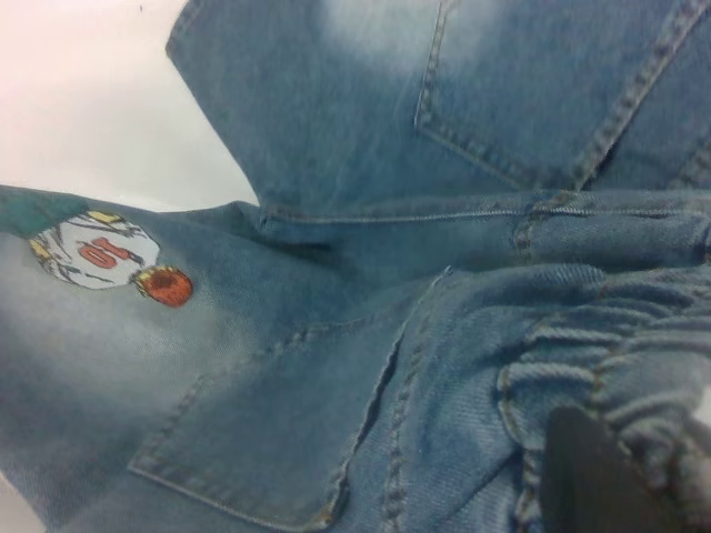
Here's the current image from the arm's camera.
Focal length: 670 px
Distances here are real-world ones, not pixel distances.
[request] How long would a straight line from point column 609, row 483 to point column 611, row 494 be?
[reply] 0.3 centimetres
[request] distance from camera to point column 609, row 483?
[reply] 9.6 centimetres
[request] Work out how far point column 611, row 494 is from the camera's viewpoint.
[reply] 9.3 centimetres
